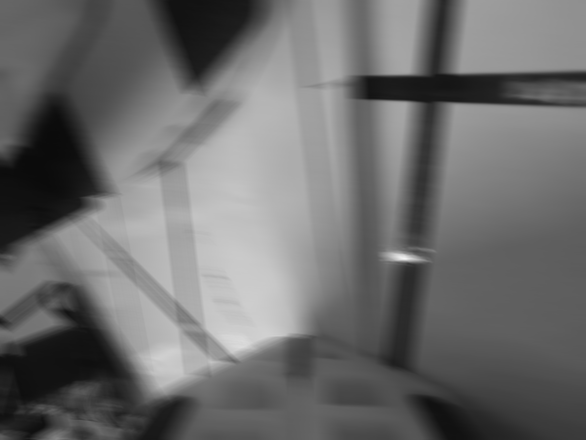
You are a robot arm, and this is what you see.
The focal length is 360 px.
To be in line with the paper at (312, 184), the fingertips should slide 2 mm right.
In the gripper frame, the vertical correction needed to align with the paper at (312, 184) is 46 mm up.
